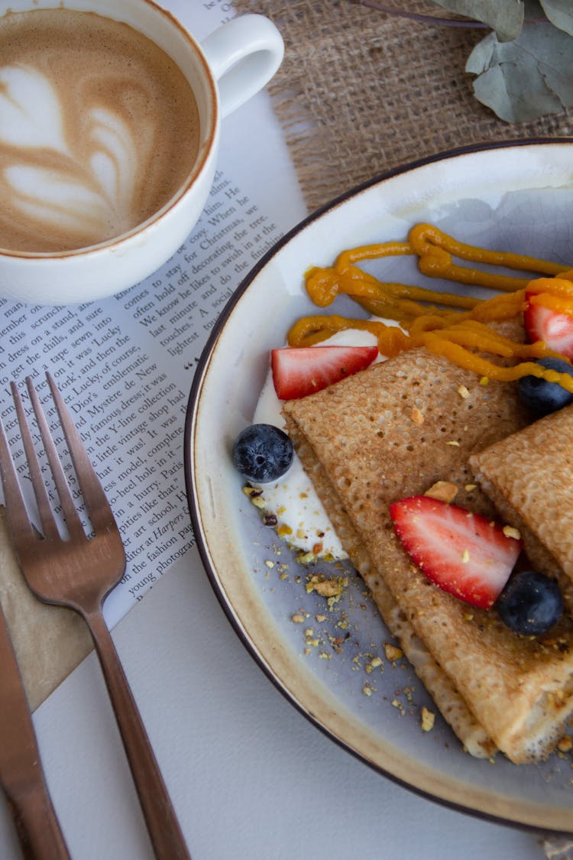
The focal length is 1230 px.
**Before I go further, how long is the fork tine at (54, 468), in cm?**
4.2 centimetres end to end.

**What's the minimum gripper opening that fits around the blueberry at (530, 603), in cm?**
Best guess: 1.5 centimetres.

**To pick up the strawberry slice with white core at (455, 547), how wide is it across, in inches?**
Around 0.8 inches, I'd say.

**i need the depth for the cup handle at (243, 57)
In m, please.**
Close to 0.305 metres.

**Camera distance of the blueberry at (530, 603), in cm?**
It's roughly 28.7 centimetres from the lens.

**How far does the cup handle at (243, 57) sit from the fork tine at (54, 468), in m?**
I get 0.113 metres.

